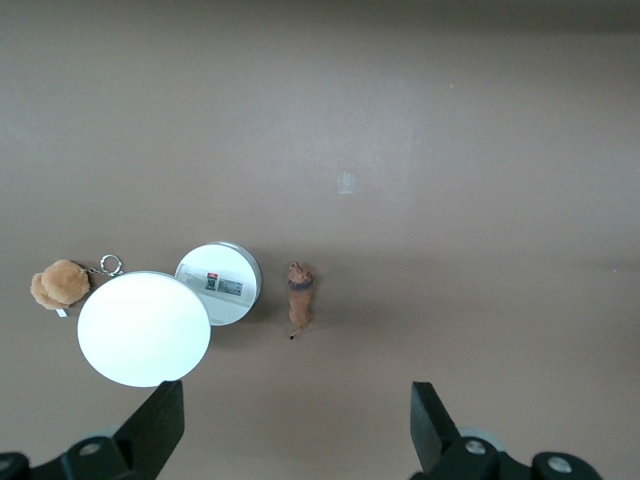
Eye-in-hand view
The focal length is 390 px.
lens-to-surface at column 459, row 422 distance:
0.595 m
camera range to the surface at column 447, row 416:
0.123 m
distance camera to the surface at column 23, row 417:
0.617 m
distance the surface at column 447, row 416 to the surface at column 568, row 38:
0.587 m
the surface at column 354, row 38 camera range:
0.521 m
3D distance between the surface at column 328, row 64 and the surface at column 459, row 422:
0.564 m
